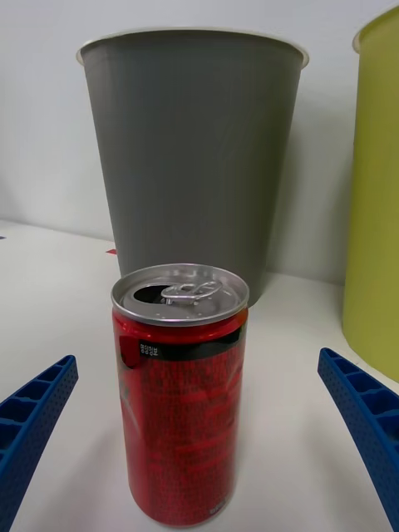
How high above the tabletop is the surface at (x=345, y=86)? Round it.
21 centimeters
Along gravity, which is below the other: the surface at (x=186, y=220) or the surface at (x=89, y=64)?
the surface at (x=186, y=220)
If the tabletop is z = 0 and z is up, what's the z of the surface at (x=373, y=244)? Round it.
9 centimeters
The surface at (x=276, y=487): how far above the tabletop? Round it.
0 centimeters
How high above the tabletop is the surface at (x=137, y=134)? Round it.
16 centimeters
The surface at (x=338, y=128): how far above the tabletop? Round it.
17 centimeters
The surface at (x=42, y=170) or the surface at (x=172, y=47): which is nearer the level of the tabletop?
the surface at (x=42, y=170)
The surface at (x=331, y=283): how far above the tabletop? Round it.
0 centimeters
